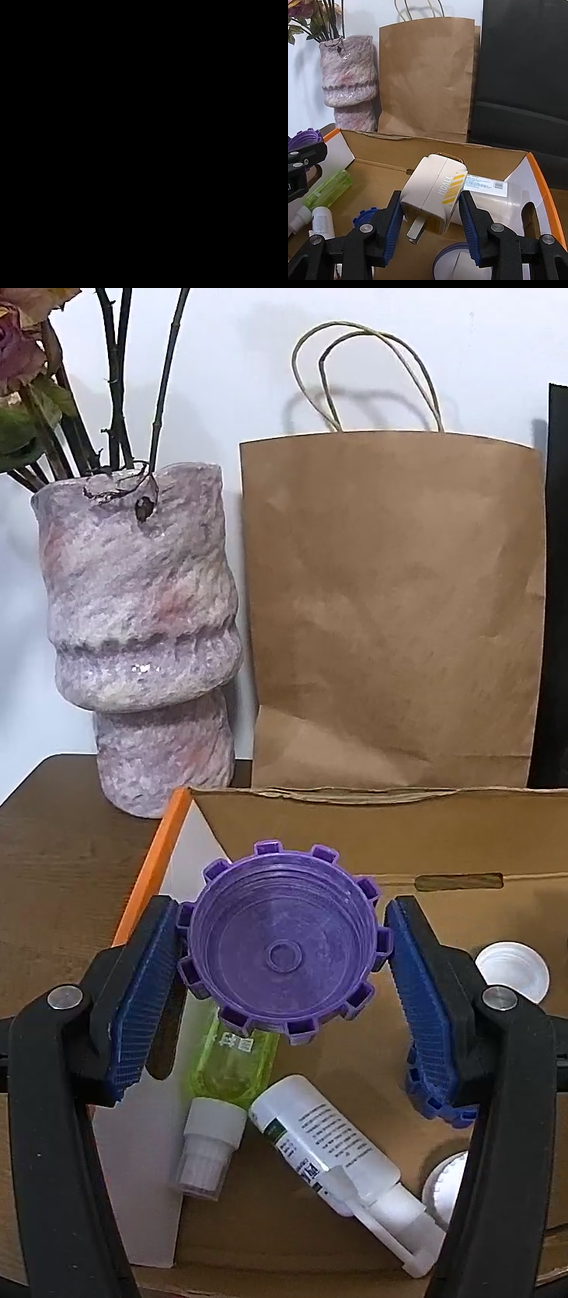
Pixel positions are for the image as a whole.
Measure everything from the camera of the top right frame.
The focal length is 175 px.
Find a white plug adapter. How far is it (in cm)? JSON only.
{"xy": [434, 184], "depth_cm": 10.6}
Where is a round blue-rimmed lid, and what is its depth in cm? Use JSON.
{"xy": [460, 272], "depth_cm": 14.6}
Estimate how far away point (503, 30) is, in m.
0.188
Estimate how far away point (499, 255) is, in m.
0.057
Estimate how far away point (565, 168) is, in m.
0.241
